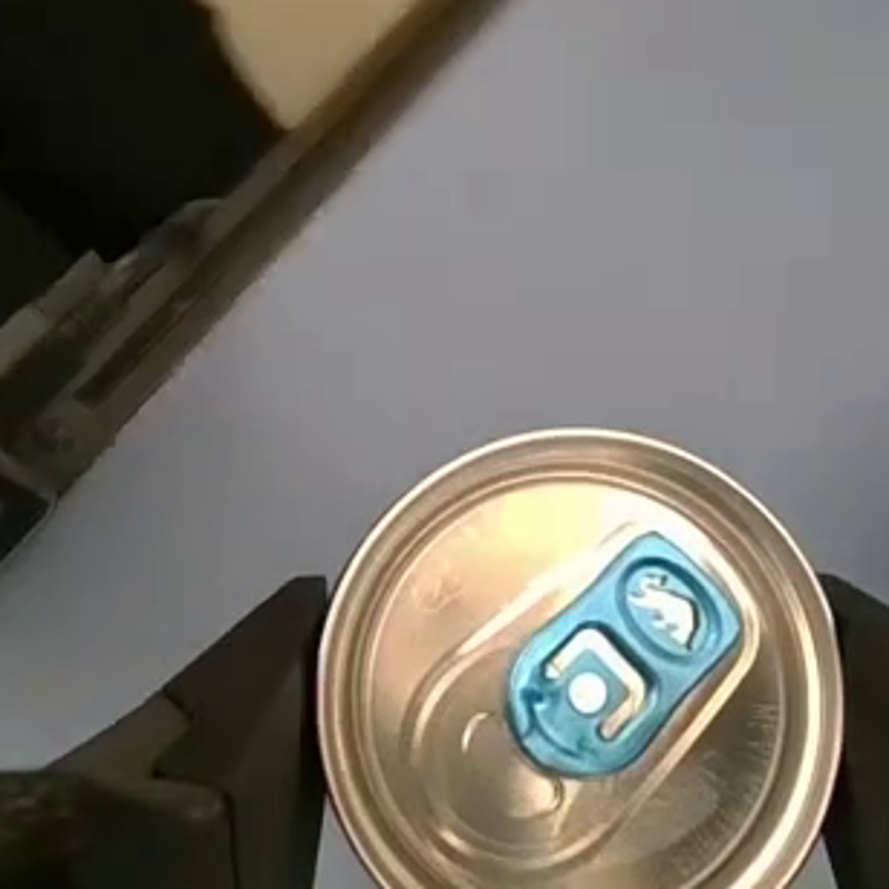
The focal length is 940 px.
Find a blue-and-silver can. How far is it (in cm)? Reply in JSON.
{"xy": [581, 659], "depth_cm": 8.3}
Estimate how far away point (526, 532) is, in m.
0.088
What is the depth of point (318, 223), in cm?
23.6
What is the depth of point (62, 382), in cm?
20.0
